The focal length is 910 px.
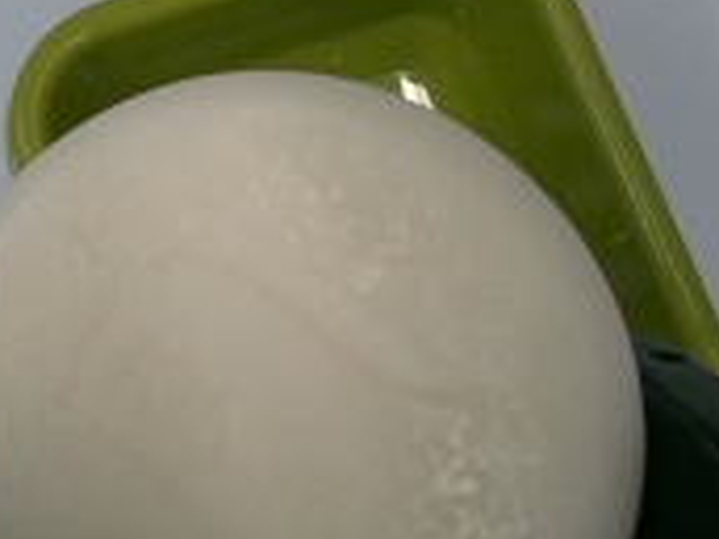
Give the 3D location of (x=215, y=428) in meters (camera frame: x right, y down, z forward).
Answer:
(-0.011, 0.012, 0.069)

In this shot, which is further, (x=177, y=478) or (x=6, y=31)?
(x=6, y=31)

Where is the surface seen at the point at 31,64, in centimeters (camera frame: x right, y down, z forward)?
(-5.2, -3.3, 14.0)

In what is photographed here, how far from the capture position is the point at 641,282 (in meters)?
0.148

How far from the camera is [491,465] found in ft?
0.241

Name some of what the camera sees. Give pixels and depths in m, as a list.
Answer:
- round white soap [282,436]: 0.070 m
- green dish [449,6]: 0.166 m

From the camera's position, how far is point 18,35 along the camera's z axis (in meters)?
0.179

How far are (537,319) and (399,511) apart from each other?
0.019m

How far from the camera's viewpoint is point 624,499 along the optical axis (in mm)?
81

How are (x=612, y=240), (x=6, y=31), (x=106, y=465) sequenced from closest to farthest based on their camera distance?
(x=106, y=465) < (x=612, y=240) < (x=6, y=31)

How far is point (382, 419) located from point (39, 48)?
0.324 feet

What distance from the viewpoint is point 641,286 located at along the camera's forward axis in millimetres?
148

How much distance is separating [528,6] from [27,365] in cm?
11.1

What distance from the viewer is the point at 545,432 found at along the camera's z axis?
76mm

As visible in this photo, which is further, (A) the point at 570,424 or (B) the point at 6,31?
(B) the point at 6,31

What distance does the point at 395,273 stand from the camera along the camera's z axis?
7.4 centimetres

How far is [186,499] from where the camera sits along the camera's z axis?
0.224 ft
